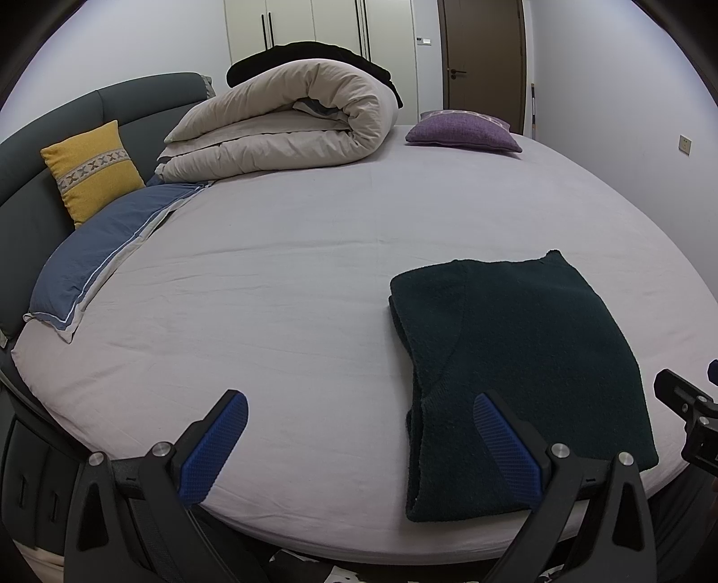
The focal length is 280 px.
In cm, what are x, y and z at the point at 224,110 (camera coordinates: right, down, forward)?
(-41.4, -59.5, 61.2)

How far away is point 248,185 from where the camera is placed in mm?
667

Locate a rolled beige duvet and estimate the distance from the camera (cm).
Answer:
[287,129], 66.7 cm

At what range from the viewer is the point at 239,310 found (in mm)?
317

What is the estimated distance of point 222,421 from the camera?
0.09 meters

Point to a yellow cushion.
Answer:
(91, 170)

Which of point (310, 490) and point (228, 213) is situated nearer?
point (310, 490)

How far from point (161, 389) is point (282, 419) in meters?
0.16

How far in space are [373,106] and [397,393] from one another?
2.217 feet

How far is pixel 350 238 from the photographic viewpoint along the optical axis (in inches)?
16.02

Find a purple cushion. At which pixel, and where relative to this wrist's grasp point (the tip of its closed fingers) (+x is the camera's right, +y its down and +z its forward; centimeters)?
[465,132], offset (36.9, -62.0, 62.0)

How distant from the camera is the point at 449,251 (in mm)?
366

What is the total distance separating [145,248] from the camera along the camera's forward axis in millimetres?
504

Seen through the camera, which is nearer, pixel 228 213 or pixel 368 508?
pixel 368 508

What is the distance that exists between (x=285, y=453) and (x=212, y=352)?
0.15 metres

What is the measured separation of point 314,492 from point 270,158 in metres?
0.80

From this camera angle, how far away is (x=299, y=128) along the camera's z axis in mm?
665

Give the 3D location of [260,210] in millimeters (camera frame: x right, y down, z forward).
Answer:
(-206, -196, 526)

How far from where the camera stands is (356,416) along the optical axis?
0.707 feet

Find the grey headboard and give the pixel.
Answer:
[134,103]

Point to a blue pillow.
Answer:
(103, 251)
